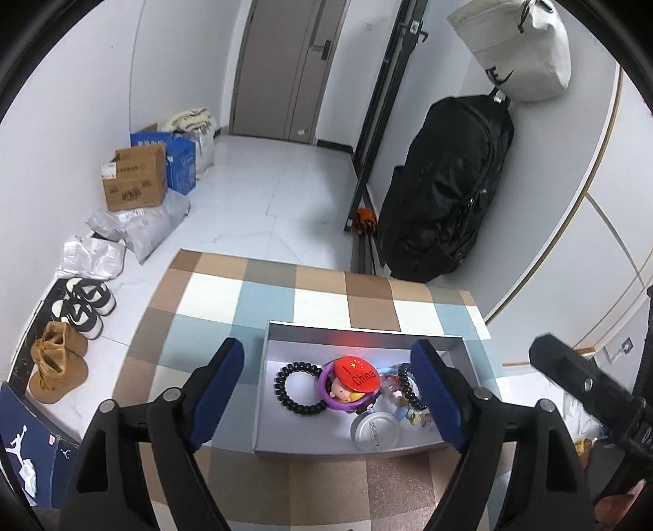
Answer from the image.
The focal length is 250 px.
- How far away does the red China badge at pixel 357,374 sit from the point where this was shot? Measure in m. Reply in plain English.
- The camera sees the red China badge at pixel 357,374 at a depth of 0.200 m.
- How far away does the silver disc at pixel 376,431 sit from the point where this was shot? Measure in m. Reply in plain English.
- The camera sees the silver disc at pixel 376,431 at a depth of 0.188 m.
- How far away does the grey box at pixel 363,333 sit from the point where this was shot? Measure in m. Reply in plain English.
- The camera sees the grey box at pixel 363,333 at a depth of 0.197 m.
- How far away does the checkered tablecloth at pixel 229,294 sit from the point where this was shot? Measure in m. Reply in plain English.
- The camera sees the checkered tablecloth at pixel 229,294 at a depth of 0.267 m.
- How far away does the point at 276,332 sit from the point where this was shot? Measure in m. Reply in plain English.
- The camera sees the point at 276,332 at a depth of 0.190 m.
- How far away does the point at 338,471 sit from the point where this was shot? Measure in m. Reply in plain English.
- The camera sees the point at 338,471 at a depth of 0.160 m.
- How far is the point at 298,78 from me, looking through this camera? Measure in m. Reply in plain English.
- Relative to the camera, the point at 298,78 sits at a depth of 1.707 m.
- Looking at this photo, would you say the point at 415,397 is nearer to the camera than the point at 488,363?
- Yes.
